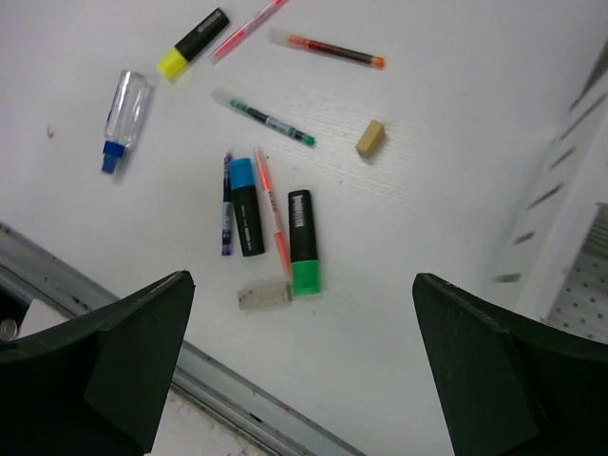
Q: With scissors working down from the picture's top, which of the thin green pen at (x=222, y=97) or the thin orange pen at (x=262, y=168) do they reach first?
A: the thin green pen
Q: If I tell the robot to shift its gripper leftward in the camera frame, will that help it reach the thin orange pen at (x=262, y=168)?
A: yes
